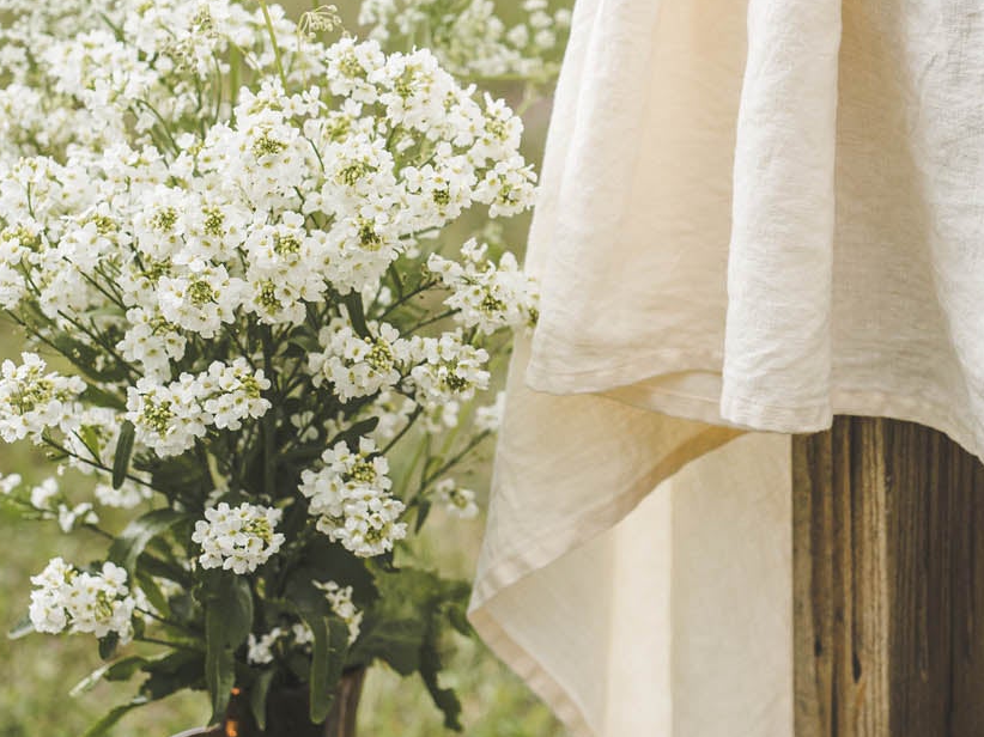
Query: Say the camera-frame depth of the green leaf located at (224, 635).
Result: 1.38 m.
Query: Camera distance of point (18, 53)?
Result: 1.48 m.
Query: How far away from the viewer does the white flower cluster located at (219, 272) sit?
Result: 1.32 m.
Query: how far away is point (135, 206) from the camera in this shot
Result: 1.33 m.
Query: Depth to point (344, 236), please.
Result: 1.34 m.
